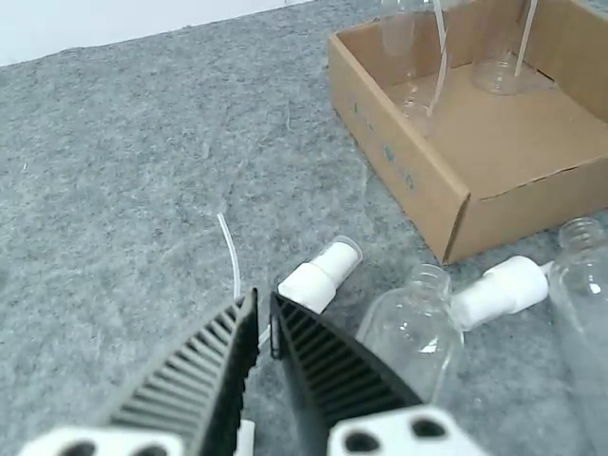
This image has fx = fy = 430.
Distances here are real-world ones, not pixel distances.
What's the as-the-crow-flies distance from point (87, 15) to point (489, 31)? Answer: 33.4 centimeters
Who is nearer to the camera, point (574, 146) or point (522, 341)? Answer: point (522, 341)
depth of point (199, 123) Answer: 31.2 centimeters
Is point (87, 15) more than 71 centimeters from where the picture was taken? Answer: no
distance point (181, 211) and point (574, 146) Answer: 24.1 centimeters
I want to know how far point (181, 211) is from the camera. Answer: 25.8 centimeters
